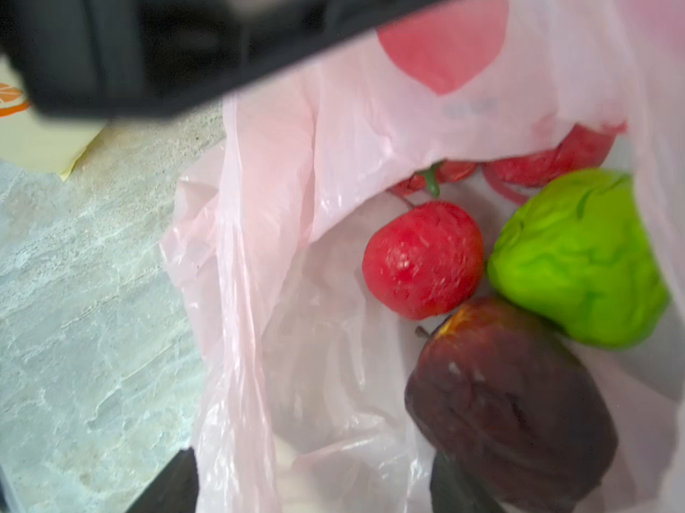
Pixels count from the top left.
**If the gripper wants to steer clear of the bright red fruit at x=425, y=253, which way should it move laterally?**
left

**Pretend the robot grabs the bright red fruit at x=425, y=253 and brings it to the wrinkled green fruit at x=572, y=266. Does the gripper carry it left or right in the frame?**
right

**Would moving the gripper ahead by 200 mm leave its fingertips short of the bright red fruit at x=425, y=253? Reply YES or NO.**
NO

